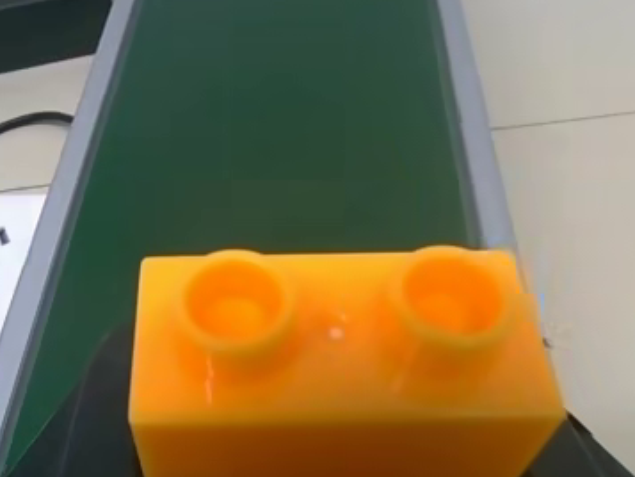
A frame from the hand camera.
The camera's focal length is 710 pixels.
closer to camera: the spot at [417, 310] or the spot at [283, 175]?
the spot at [417, 310]
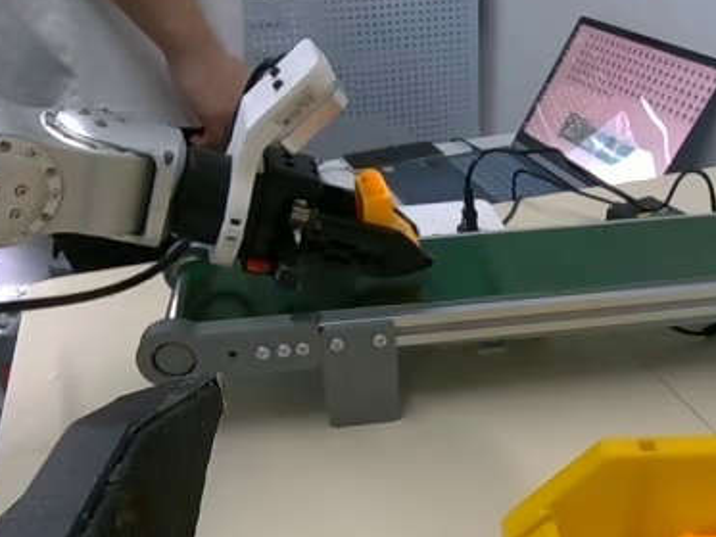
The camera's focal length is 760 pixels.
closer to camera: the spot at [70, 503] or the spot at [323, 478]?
the spot at [70, 503]
